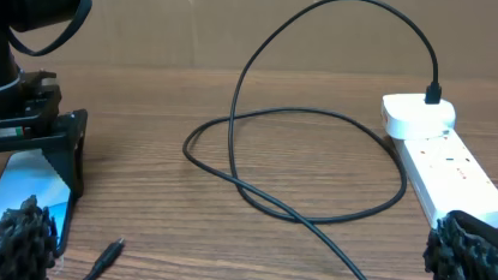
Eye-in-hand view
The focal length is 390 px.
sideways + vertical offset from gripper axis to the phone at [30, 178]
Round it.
Go 8 inches to the left and 6 inches down.
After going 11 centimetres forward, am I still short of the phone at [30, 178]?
yes
